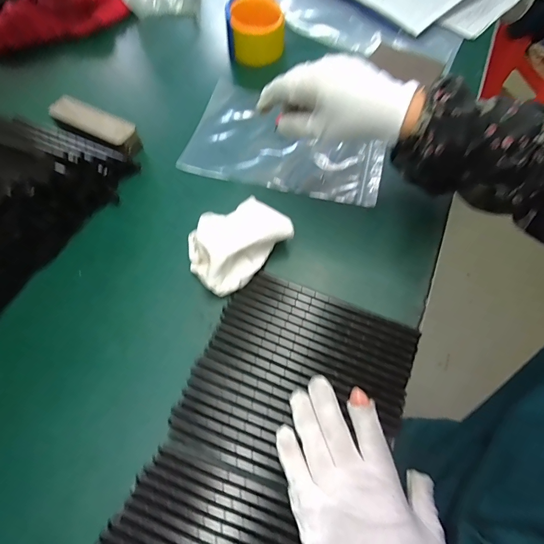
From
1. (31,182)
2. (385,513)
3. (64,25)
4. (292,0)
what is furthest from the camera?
(292,0)

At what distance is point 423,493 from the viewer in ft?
0.843

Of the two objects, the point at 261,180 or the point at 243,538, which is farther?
the point at 261,180

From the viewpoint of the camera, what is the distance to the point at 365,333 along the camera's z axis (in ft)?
1.010

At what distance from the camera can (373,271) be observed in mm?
356

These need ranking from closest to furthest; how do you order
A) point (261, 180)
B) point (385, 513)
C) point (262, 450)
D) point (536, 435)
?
point (536, 435), point (385, 513), point (262, 450), point (261, 180)

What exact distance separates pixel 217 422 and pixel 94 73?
25.75 inches

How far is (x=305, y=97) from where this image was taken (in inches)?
11.37

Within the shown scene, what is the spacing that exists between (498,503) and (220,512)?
0.183m

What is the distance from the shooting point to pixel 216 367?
29.7 cm

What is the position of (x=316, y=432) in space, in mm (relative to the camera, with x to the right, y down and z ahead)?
(34, 123, 260)

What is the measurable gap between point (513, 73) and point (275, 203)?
1834 mm

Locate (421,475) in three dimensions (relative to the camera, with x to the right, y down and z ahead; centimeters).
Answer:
(11.9, 16.2, 27.0)

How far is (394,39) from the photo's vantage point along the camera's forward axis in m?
0.537

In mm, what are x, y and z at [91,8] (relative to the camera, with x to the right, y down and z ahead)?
(-293, -429, 552)

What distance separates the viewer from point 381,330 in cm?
31.0

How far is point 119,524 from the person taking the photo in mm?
247

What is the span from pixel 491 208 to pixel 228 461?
13.19 inches

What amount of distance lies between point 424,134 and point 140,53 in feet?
1.948

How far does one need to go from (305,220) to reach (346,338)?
14.2 cm

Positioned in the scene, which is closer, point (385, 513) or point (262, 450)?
point (385, 513)

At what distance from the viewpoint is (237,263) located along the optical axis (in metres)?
0.327

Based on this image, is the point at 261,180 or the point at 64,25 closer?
the point at 261,180
